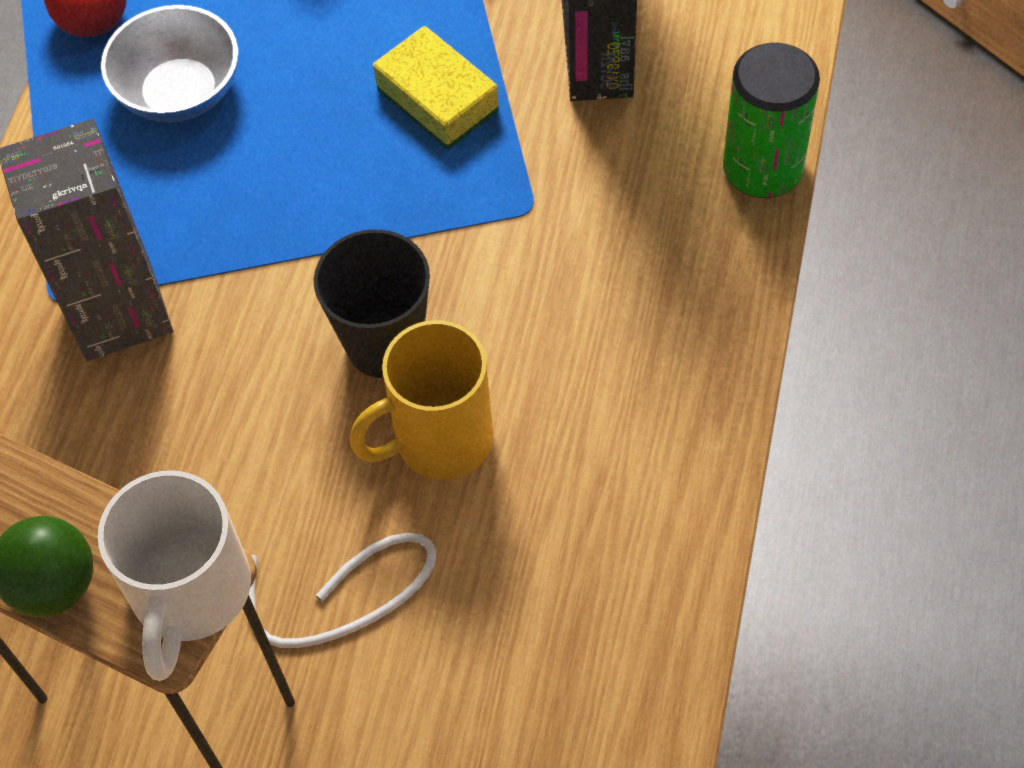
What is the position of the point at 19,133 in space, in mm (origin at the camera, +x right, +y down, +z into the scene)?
(-417, -212, 1507)

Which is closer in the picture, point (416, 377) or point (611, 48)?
point (416, 377)

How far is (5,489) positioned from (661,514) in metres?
0.48

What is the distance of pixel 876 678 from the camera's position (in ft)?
6.90

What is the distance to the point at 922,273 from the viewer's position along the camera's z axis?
2.37m

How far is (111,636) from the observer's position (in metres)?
1.01

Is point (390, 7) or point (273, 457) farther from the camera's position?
point (390, 7)

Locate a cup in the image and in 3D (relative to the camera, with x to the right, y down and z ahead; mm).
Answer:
[372,292], at (-108, -71, 1381)

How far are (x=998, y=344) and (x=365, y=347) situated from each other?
4.072ft

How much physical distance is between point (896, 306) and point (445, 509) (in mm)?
1187

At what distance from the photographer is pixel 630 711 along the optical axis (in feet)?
4.07

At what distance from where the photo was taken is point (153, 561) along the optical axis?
1.03 meters

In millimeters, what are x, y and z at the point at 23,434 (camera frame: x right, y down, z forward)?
(-375, 39, 1365)

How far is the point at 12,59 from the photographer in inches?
102.82

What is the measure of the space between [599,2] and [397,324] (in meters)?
0.31

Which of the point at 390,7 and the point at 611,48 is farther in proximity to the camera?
the point at 390,7

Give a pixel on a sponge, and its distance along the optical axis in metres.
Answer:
(436,87), 1.467 metres

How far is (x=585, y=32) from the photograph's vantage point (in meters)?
1.43

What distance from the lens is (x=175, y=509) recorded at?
1.01 metres
